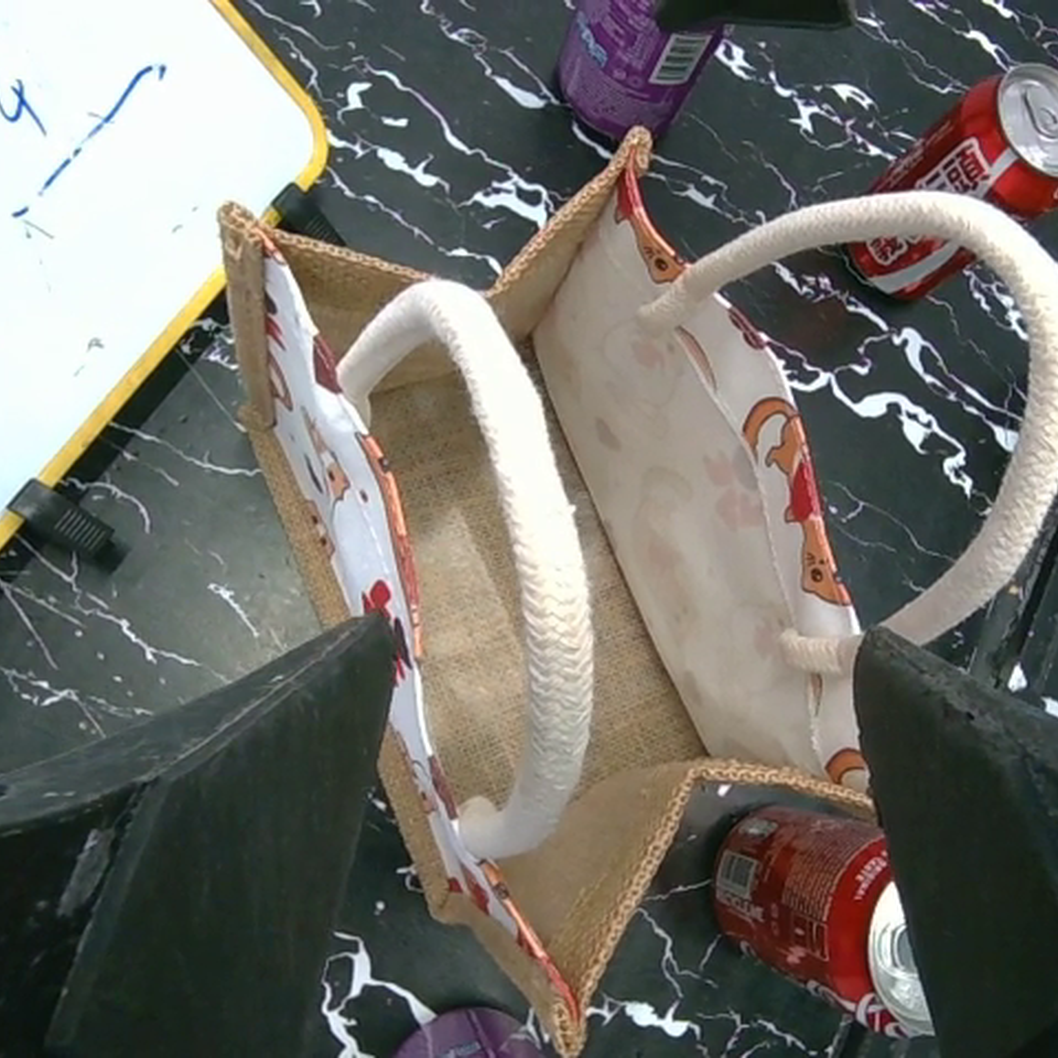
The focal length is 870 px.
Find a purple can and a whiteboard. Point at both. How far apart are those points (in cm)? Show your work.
Purple can: pixel (627, 71), depth ≈ 38.0 cm
Whiteboard: pixel (102, 122), depth ≈ 29.4 cm
Offset across the image ≈ 19.1 cm
Depth offset = 38.0 − 29.4 = 8.6 cm
Distance = √(offset across the image² + depth offset²) = √(19.1² + 8.6²) = 20.9 cm
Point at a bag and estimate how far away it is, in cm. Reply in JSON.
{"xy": [596, 508], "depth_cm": 38.7}
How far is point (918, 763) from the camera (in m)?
0.116
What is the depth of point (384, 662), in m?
0.149
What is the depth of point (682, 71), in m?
0.380
